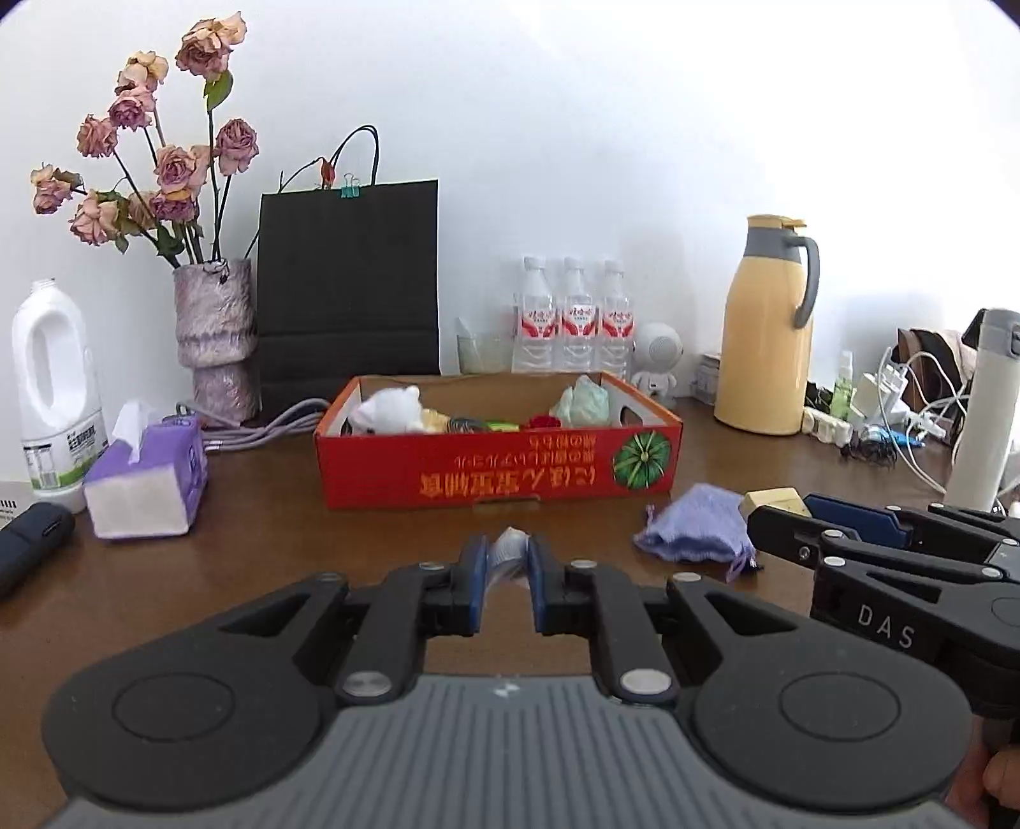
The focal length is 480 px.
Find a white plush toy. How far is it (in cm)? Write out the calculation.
Pixel: (391, 410)
Opposite edges: (352, 413), (422, 409)
Size in the image = √((422 − 352)² + (413 − 409)²) = 70 px
Real size ≈ 5.8 cm
Depth = focal length × real size / size in the image = 480 × 5.8 / 70 = 39.8 cm
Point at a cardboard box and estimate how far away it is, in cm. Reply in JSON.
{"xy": [632, 456], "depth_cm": 41.5}
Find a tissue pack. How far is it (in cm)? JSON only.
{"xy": [150, 496], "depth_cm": 30.7}
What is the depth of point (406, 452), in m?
0.382
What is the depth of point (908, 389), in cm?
68.7
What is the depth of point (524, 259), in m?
0.673
